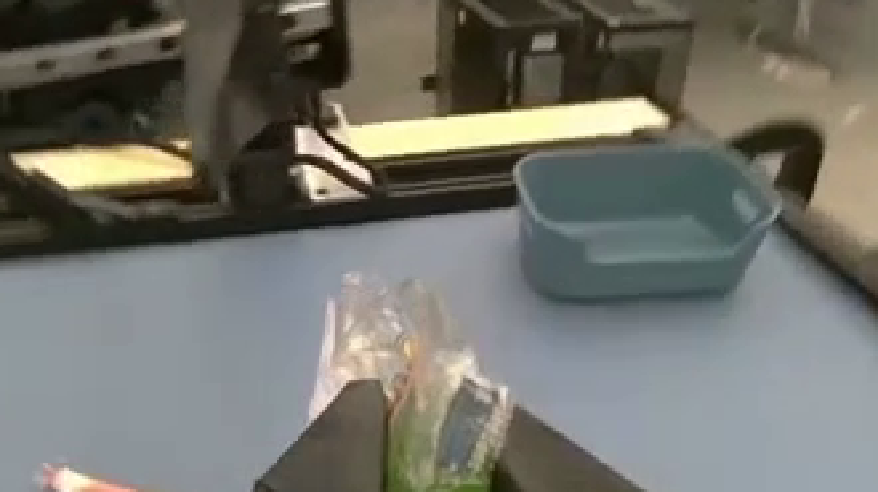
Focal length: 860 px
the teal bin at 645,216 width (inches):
6
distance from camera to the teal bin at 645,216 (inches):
24
